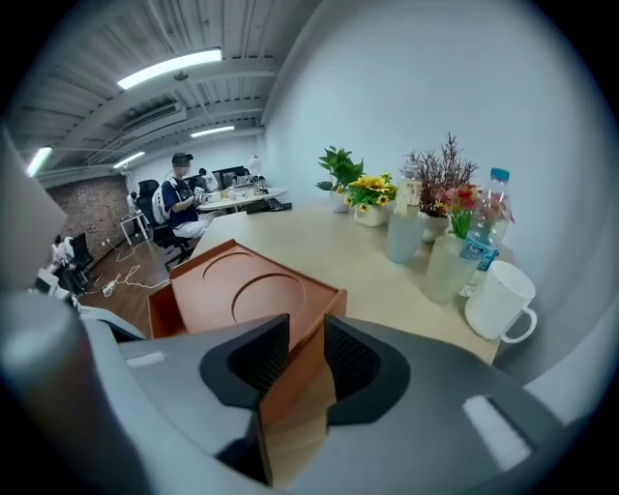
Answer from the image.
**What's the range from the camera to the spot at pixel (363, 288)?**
Looks like 24.8 cm.

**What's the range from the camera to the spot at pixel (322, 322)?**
Looks like 12.0 cm.

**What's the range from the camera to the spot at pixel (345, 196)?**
Looks like 47.7 cm.

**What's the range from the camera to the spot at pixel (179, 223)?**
Looks like 139.9 cm.

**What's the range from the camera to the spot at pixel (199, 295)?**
Looks like 15.9 cm.

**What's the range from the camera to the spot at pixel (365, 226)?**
Looks like 49.7 cm.

